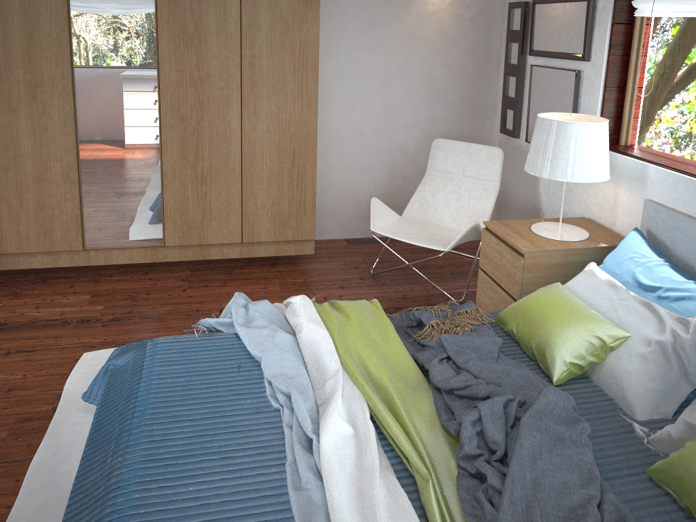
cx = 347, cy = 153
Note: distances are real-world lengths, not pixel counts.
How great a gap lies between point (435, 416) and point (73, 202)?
2377 millimetres

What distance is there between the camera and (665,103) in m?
2.90

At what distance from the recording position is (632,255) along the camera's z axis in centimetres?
256

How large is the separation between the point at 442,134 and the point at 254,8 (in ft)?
5.63

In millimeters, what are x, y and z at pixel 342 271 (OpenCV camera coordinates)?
(-32, 740, 3714)

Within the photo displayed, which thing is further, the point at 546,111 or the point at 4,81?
the point at 546,111

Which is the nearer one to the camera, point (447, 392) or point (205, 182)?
point (447, 392)

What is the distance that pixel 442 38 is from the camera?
13.6 ft

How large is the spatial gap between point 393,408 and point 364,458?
212 millimetres

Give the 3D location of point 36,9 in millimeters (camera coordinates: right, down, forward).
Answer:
(-1590, -736, 3025)

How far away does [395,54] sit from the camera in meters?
4.09

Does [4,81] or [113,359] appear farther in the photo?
[4,81]

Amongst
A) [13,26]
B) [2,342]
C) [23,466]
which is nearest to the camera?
[23,466]

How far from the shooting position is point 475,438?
1532mm

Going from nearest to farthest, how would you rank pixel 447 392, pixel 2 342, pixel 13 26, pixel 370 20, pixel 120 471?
pixel 120 471
pixel 447 392
pixel 2 342
pixel 13 26
pixel 370 20

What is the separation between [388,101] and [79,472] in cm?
295

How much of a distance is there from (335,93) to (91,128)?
62.1 inches

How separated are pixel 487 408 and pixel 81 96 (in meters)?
2.59

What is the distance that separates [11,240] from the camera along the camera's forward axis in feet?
10.6

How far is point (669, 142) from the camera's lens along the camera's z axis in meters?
2.88

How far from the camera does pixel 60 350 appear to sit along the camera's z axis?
107 inches

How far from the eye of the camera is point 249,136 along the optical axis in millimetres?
3395

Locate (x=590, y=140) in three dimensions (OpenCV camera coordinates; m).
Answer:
(1.12, -0.06, 2.73)
